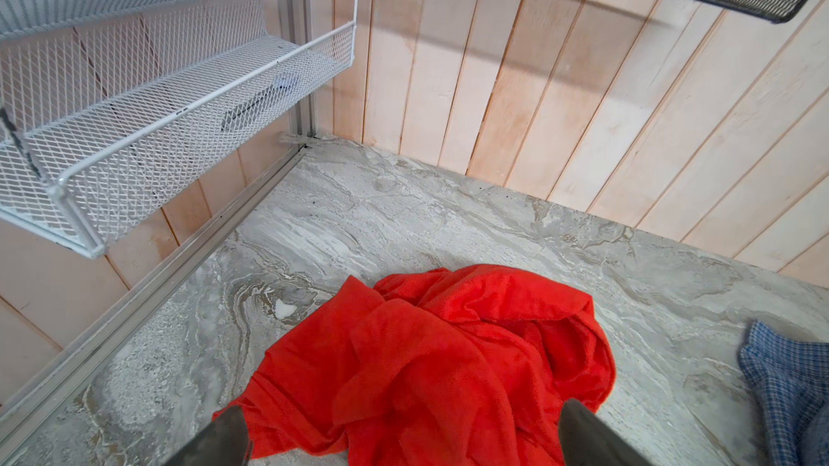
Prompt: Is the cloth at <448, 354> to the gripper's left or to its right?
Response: right

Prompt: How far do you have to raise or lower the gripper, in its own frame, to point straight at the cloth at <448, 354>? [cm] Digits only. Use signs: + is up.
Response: -6.4

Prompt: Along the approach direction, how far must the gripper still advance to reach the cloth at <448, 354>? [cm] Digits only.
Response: 8.7

